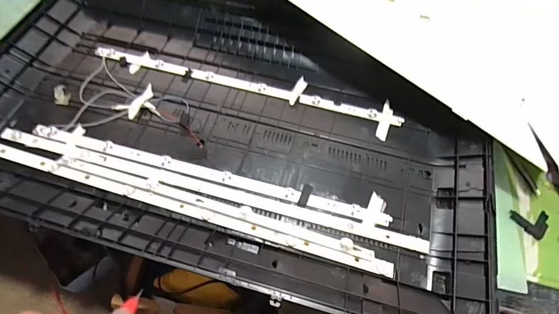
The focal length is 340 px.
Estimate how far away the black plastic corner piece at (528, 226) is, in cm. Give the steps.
Edges: (509, 217), (549, 217)
Real size ≈ 5.4 cm
Apparent size = 549 − 509 = 40 px
Distance from the camera = focal length × real size ÷ apparent size = 340 × 5.4 ÷ 40 = 45.9 cm
